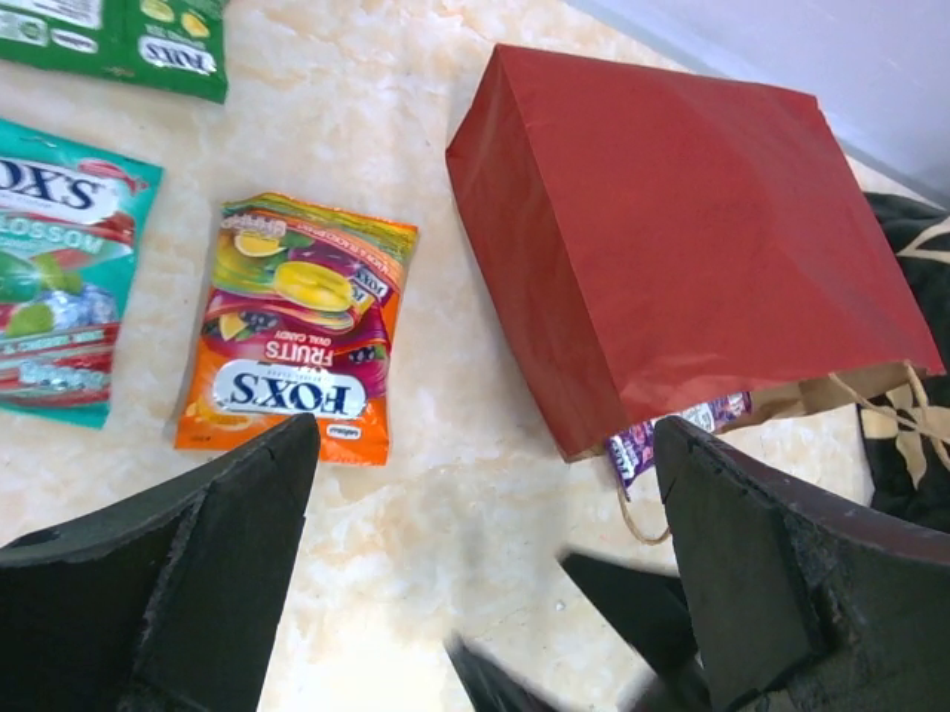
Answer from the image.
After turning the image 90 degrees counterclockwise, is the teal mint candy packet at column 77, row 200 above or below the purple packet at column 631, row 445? below
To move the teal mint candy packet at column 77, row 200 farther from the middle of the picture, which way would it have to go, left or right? left
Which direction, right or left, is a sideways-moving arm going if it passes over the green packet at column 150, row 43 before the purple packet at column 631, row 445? right
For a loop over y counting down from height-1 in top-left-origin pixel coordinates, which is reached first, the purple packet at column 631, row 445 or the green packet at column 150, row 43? the purple packet
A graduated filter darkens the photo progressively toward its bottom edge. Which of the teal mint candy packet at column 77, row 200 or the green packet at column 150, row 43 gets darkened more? the teal mint candy packet
